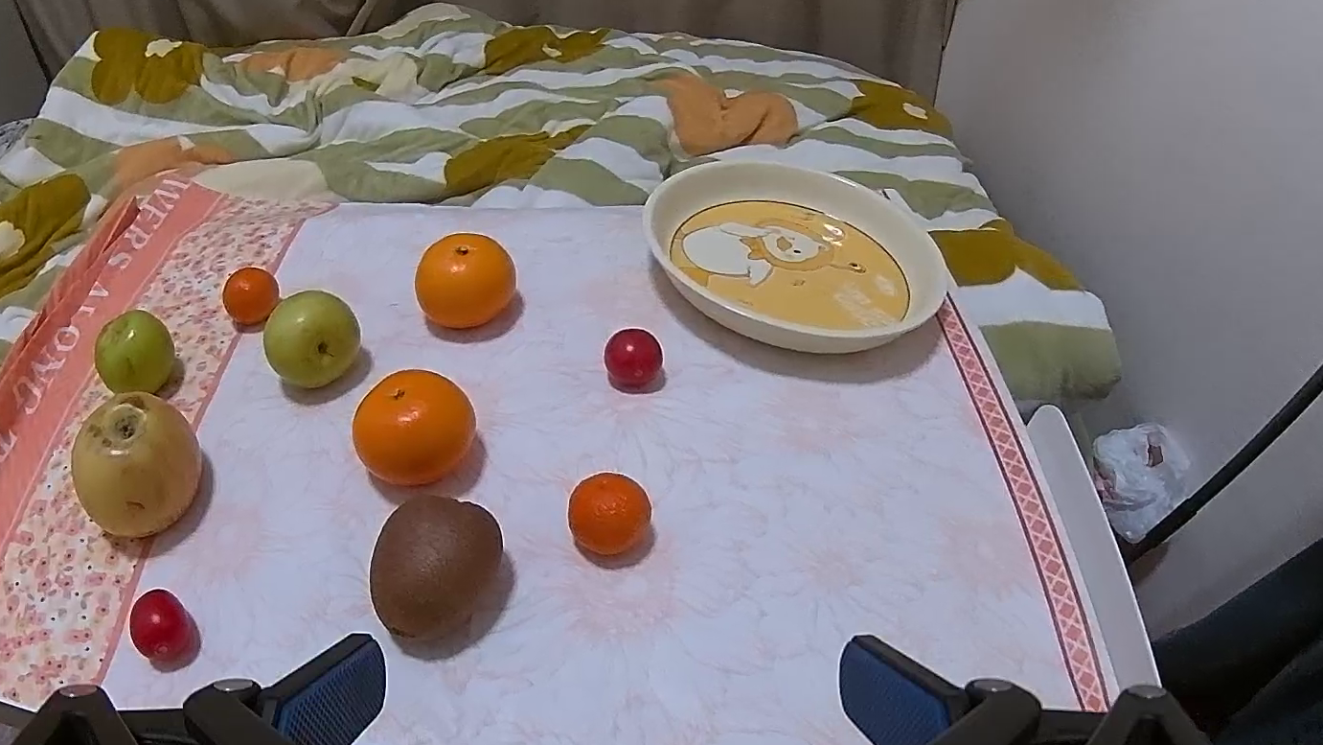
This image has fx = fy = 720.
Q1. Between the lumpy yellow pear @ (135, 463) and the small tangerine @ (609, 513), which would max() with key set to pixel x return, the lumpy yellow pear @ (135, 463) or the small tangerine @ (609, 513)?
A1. The small tangerine.

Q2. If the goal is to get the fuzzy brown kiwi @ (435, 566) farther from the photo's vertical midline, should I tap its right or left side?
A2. Right.

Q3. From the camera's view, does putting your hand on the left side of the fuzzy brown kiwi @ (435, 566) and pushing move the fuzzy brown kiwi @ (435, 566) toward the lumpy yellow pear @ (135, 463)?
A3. No.

